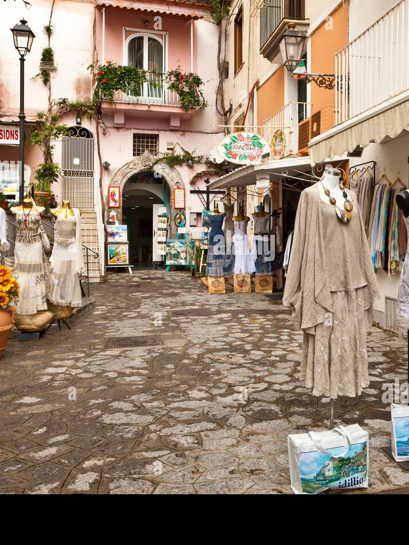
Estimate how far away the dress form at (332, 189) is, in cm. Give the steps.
Edge pixels: (331, 164), (335, 205)
Physical span ≈ 27.5 cm
Span in pixels = √((335 − 331)² + (205 − 164)²) = 41 px
Focal length ≈ 510 px
Distance = focal length × physical span ÷ span in pixels = 510 × 27.5 ÷ 41 = 342.1 cm
